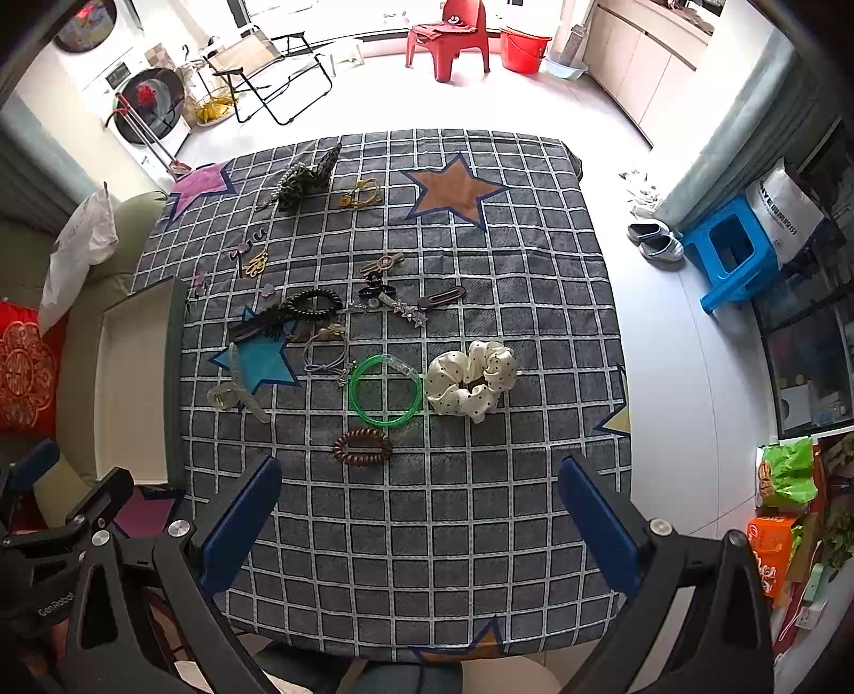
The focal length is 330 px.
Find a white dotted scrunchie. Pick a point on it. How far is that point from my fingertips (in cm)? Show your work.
Where the fingertips would meet: pixel (420, 454), depth ≈ 12.9 cm
White dotted scrunchie: pixel (472, 380), depth ≈ 33.1 cm
Ahead = object depth − fingertip depth = 33.1 − 12.9 = 20.2 cm
Right of the fingertips ≈ 5.4 cm
Down from the fingertips ≈ -2.0 cm
Straight-line distance = √(ahead² + right² + down²) = √(20.2² + 5.4² + (-2.0)²) = 21.0 cm
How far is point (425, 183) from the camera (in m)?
0.419
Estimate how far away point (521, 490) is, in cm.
31.5
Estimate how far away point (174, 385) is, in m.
0.344
